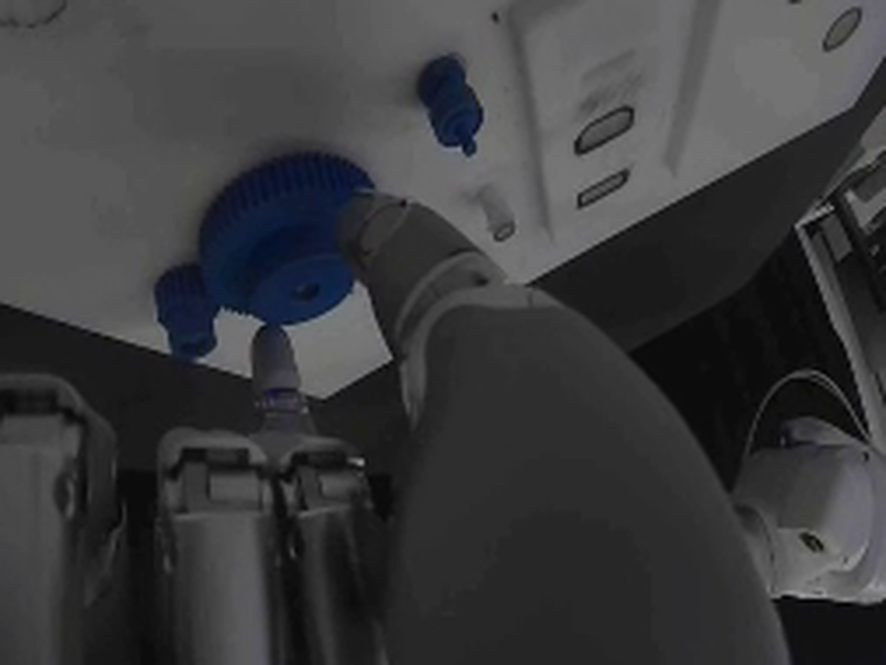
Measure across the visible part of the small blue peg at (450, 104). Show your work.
True size: about 2.2 cm
Edge pixels: (432, 65), (471, 150)
Apparent size = sqrt((471 - 432)^2 + (150 - 65)^2) = 94 px
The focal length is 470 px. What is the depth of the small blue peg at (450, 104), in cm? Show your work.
Depth = focal length * true size / apparent size = 470 * 2.2 / 94 = 11.0 cm
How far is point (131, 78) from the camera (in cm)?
8.5
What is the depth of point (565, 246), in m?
0.242
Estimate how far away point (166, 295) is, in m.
0.143
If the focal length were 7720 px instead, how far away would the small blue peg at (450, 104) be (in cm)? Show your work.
Depth = focal length * true size / apparent size = 7720 * 2.2 / 94 = 180.7 cm
